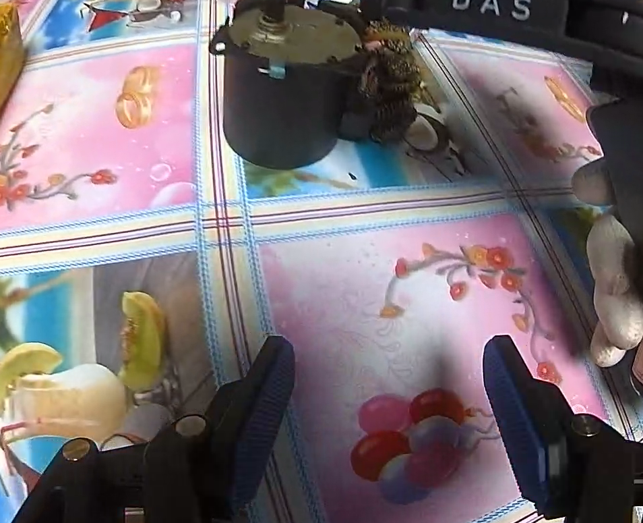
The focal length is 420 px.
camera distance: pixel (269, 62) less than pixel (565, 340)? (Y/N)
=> Y
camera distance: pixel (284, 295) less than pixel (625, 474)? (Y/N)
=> N
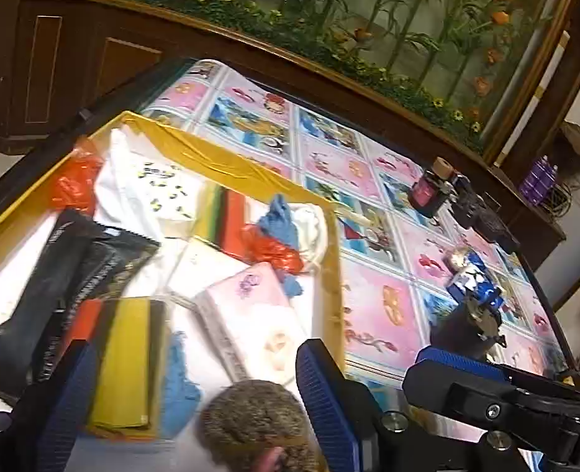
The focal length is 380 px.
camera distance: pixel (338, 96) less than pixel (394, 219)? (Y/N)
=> N
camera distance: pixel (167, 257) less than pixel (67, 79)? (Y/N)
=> Y
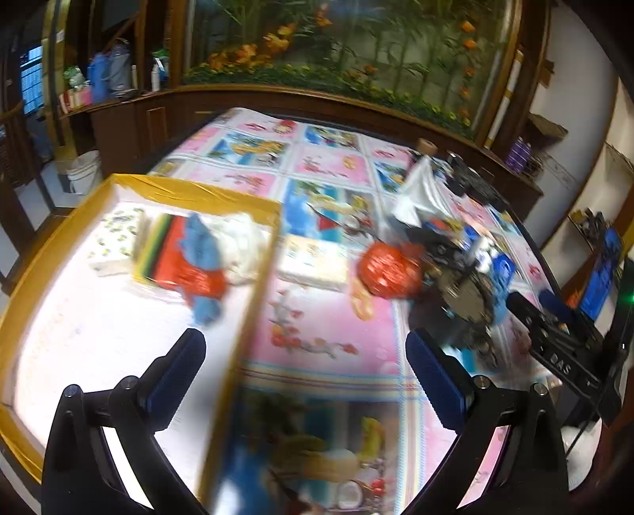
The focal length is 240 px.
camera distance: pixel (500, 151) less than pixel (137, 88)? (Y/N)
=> N
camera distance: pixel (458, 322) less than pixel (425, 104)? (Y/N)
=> Y
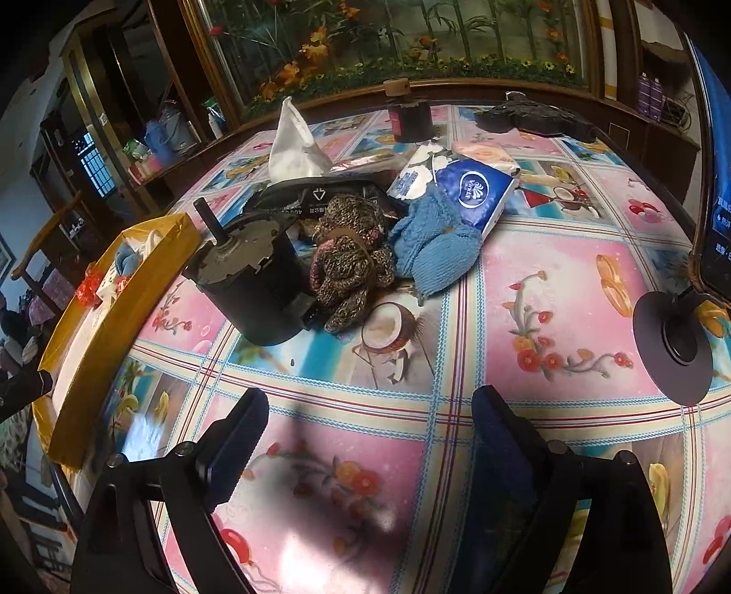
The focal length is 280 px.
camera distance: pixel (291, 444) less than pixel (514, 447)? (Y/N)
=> N
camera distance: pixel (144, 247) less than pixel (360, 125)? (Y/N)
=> Y
